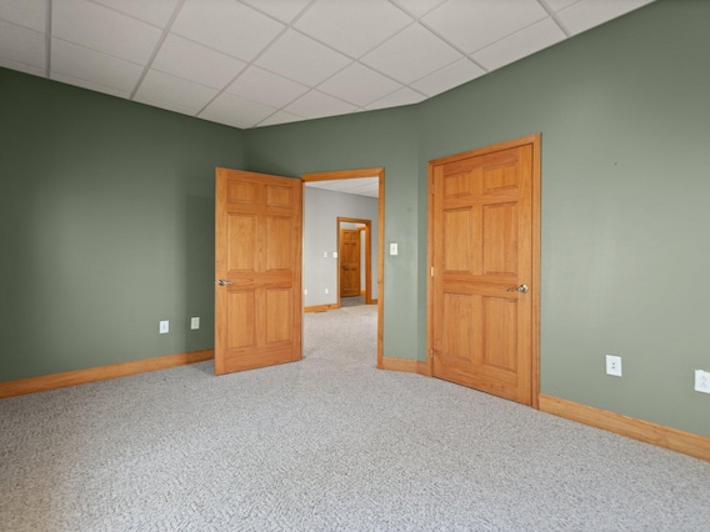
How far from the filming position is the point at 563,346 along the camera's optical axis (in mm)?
2643

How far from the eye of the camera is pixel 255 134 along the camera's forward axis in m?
4.42

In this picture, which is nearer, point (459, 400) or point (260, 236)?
point (459, 400)

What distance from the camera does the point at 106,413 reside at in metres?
2.69

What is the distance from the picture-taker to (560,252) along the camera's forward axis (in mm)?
2665

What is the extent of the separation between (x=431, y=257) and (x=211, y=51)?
2.44 meters

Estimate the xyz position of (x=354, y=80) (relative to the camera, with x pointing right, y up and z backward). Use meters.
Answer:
(0.00, 1.56, -3.14)

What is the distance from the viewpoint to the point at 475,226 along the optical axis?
3.17m

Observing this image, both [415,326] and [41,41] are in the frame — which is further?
[415,326]

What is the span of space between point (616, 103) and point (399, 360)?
8.86ft

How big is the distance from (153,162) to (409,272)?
2.81 m

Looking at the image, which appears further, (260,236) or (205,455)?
(260,236)

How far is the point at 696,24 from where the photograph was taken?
2.06 m

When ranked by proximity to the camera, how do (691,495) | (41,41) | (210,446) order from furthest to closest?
(41,41), (210,446), (691,495)

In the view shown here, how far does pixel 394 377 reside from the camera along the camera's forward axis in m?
3.50

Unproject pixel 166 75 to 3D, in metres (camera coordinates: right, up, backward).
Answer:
(-1.55, 1.57, -3.09)

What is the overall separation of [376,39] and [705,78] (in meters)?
1.92

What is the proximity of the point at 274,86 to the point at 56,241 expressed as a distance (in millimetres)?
2313

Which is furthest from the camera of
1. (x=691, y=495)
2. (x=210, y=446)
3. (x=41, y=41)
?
(x=41, y=41)

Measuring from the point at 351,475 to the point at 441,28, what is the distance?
2707 mm

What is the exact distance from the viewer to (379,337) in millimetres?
3813

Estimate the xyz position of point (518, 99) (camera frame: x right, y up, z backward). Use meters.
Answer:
(1.27, 1.29, -2.88)

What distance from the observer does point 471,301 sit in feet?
10.5
